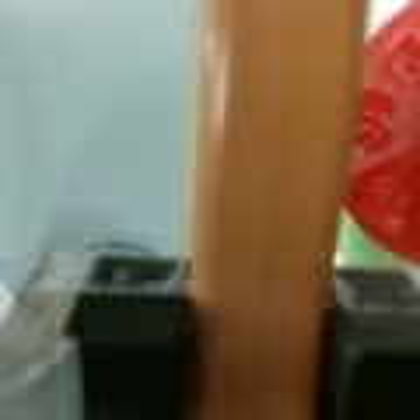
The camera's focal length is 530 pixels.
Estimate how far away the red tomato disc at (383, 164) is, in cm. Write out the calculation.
True size ≈ 5.4 cm
Edge pixels: (383, 29), (383, 246)
Apparent size = 246 − 29 = 217 px
Depth = focal length × true size ÷ apparent size = 530 × 5.4 ÷ 217 = 13.2 cm
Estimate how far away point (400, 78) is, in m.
0.133
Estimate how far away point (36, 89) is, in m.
0.347
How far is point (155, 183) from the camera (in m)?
0.258
